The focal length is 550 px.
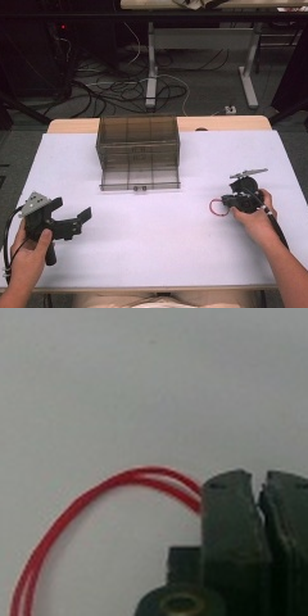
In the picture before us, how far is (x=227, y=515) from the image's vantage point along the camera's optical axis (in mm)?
85

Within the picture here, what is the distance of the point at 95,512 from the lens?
0.399 feet

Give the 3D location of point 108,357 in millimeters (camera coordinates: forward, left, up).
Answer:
(136, 11, 25)

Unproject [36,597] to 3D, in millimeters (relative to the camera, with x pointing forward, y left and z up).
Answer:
(117, 24, -28)

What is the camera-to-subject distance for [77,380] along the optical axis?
135 millimetres

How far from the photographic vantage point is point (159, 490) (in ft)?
0.40

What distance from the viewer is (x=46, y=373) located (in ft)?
0.45

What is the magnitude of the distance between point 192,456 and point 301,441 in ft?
0.08

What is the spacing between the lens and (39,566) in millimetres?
120

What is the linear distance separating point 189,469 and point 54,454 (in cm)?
3.1

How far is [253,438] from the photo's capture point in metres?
0.12

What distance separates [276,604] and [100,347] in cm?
8.3

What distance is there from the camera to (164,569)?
0.373 feet

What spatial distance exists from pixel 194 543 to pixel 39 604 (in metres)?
0.04

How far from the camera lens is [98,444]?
128mm

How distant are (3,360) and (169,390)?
0.04 m

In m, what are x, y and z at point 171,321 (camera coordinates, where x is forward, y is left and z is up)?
(0.136, -0.005, 0.034)
